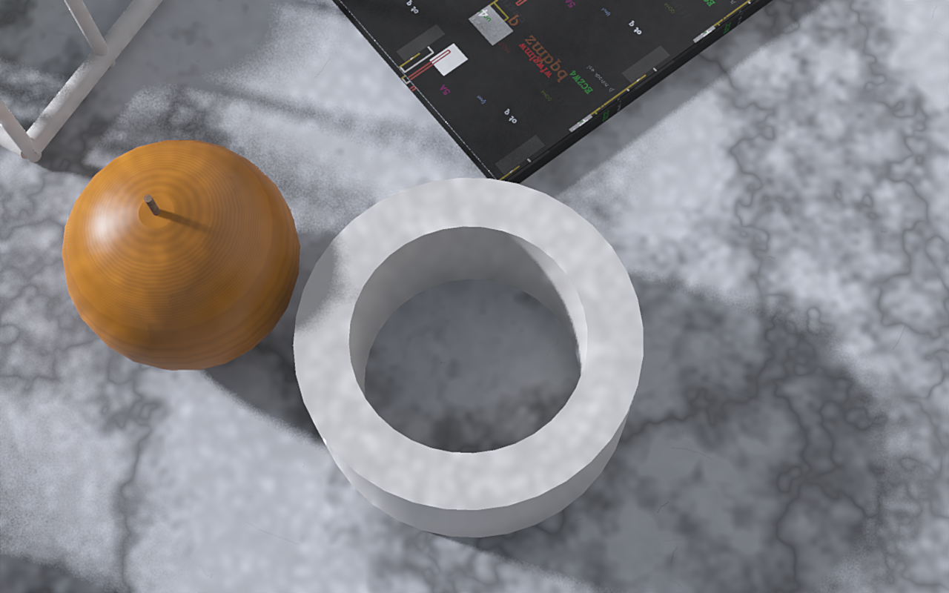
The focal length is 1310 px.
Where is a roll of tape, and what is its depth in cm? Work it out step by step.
Pixel: (440, 252)
Opposite edges: (394, 195), (554, 514)
Span in the image = √((554 − 394)² + (514 − 195)²) = 357 px
True span ≈ 11.8 cm
Depth = focal length × true span / span in the image = 1310 × 11.8 / 357 = 43.3 cm
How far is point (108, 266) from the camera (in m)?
0.406
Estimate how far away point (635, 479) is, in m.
0.446
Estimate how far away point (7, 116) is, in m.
0.463
